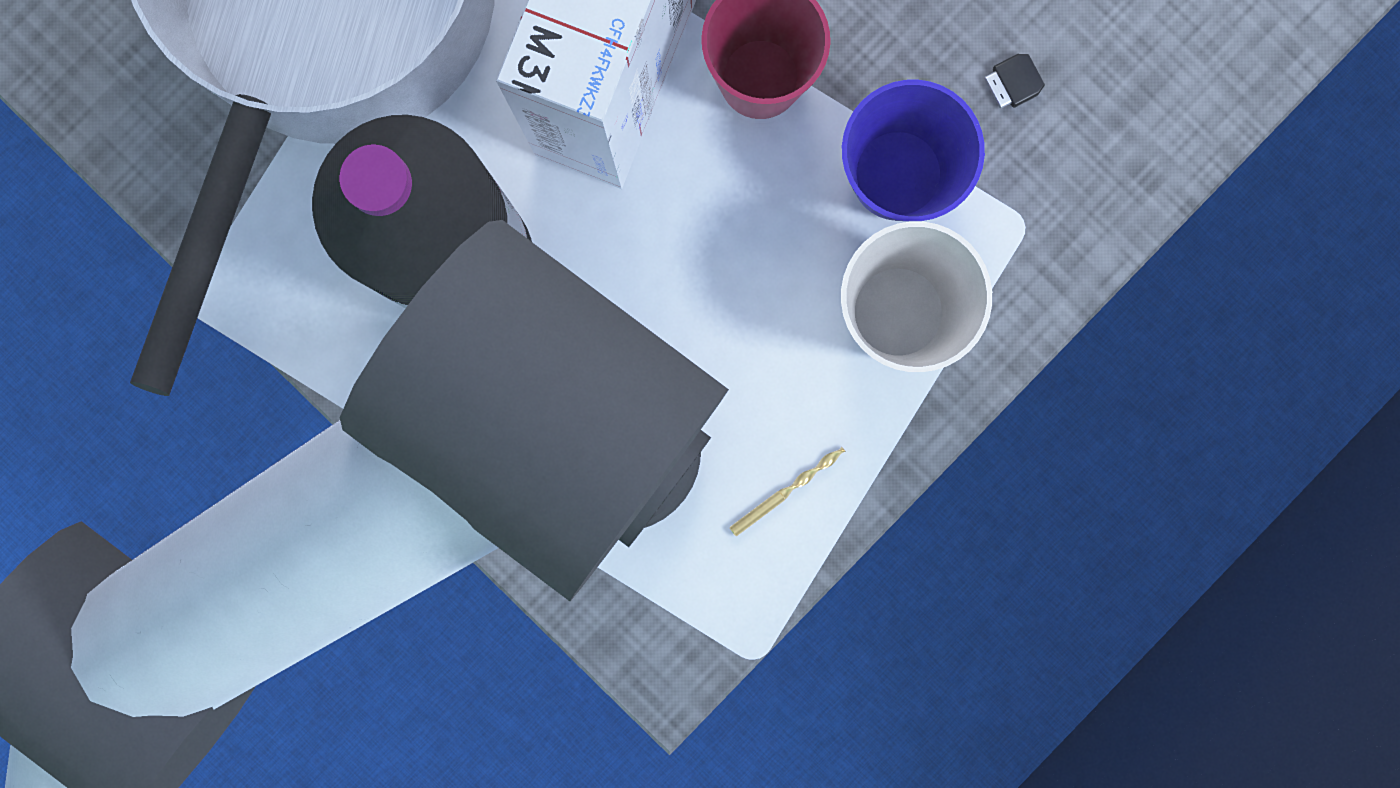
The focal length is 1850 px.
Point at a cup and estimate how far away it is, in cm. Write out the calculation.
Pixel: (765, 52)
Edge pixels: (704, 59), (826, 59)
Apparent size = 826 - 704 = 122 px
Real size: about 7.1 cm
Distance = focal length * real size / apparent size = 1850 * 7.1 / 122 = 107.7 cm
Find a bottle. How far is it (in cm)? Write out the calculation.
Pixel: (403, 202)
Edge pixels: (323, 247), (482, 163)
Apparent size = sqrt((482 - 323)^2 + (247 - 163)^2) = 180 px
Real size: about 8.7 cm
Distance = focal length * real size / apparent size = 1850 * 8.7 / 180 = 89.4 cm
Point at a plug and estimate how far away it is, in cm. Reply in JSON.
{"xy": [1014, 81], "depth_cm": 113.7}
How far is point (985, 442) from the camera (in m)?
1.822
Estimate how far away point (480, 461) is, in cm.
49.0
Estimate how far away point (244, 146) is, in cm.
102.7
